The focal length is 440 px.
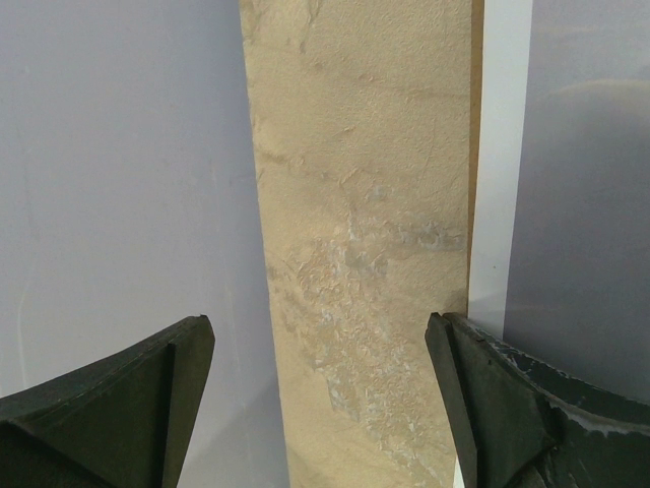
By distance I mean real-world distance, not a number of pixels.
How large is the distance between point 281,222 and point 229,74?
0.10 metres

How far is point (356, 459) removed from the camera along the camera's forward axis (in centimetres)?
21.5

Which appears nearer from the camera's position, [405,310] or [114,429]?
[114,429]

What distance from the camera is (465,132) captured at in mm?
127

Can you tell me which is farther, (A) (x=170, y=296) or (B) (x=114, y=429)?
(A) (x=170, y=296)

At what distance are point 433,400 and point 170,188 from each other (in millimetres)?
180

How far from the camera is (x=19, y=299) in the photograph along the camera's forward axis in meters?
0.22

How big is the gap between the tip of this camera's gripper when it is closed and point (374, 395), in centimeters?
6.4

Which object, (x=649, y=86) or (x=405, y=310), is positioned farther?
(x=405, y=310)

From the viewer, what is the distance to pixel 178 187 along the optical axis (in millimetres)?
254

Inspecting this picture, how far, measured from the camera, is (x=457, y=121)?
0.422 feet

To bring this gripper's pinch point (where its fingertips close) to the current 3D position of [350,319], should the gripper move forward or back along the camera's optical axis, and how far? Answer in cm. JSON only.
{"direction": "forward", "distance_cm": 4.4}

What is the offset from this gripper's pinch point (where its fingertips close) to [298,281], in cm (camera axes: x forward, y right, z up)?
(7.1, -1.3, 0.8)

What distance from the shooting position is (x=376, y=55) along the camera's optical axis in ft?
0.48

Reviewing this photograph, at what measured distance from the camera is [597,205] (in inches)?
4.01

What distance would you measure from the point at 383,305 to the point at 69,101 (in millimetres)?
173

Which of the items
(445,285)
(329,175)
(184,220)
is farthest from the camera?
(184,220)

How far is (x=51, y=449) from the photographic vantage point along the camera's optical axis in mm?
68

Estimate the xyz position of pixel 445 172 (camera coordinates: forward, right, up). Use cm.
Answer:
(13.6, 3.8, 2.3)

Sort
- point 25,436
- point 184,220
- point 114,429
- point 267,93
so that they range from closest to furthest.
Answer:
point 25,436 → point 114,429 → point 267,93 → point 184,220

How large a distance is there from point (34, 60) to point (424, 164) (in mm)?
178

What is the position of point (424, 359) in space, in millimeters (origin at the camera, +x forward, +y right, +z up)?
(162, 37, -43)

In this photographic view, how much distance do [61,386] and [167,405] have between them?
30 millimetres

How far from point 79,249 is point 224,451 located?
177 millimetres

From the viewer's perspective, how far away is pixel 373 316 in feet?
0.59

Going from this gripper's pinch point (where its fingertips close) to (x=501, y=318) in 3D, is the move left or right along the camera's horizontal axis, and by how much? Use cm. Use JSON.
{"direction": "right", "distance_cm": 5.4}

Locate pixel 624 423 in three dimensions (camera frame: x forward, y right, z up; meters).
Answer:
(0.051, 0.037, -0.022)
